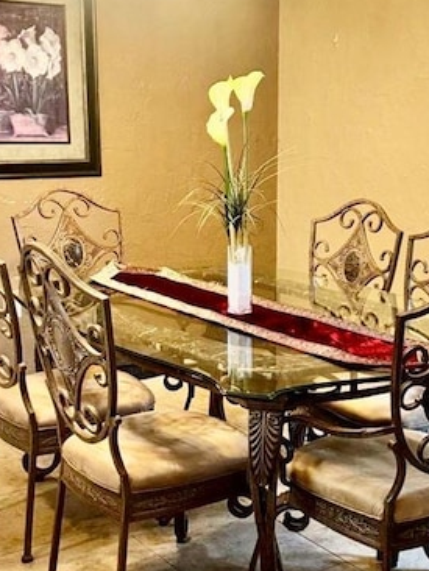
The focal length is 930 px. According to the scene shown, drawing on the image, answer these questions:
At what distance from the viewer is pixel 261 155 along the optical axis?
543cm

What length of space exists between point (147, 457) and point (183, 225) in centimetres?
260

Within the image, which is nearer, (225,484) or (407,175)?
(225,484)

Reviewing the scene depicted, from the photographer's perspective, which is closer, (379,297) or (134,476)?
(134,476)

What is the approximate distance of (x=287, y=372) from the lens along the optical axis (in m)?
2.52

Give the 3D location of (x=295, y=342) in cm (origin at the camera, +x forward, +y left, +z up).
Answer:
(280, -24, -17)

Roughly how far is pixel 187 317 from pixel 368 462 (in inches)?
32.4

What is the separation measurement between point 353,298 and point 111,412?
1.25 metres

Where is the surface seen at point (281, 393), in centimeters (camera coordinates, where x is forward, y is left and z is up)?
(237, -17, -28)

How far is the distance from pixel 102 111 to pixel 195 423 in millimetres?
2330

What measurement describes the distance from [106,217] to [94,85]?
26.0 inches

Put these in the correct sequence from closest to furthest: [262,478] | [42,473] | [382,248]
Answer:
[262,478] < [42,473] < [382,248]

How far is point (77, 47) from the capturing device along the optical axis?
473 centimetres

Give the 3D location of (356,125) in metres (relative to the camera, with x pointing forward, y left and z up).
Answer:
(4.86, -0.74, 0.83)

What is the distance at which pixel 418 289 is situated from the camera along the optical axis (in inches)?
146

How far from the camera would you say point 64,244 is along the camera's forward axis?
417 centimetres

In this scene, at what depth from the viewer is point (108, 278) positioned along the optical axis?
12.3 ft

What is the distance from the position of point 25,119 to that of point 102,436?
7.88 ft

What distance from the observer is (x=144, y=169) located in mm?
5019

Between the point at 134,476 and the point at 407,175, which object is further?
the point at 407,175

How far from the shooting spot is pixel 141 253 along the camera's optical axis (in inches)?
201

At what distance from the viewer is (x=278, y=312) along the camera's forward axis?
126 inches

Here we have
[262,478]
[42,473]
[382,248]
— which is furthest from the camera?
[382,248]
